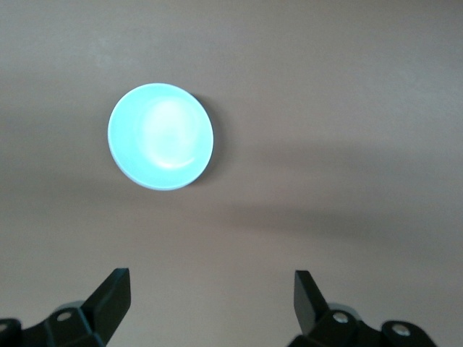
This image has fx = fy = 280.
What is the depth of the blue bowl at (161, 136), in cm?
31.9
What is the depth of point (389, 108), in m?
0.334
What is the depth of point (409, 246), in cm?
37.6
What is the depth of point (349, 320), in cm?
10.2
